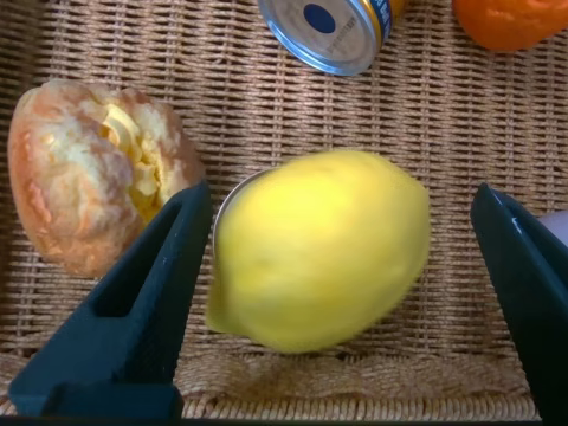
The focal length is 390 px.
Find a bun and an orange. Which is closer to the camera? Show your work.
Bun: pixel (103, 157), depth ≈ 13.0 cm
Orange: pixel (508, 24), depth ≈ 18.9 cm
Depths: 13.0 < 18.9
Closer to the camera: bun
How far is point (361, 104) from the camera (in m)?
0.226
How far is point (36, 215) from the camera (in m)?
0.125
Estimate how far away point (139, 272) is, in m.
0.092
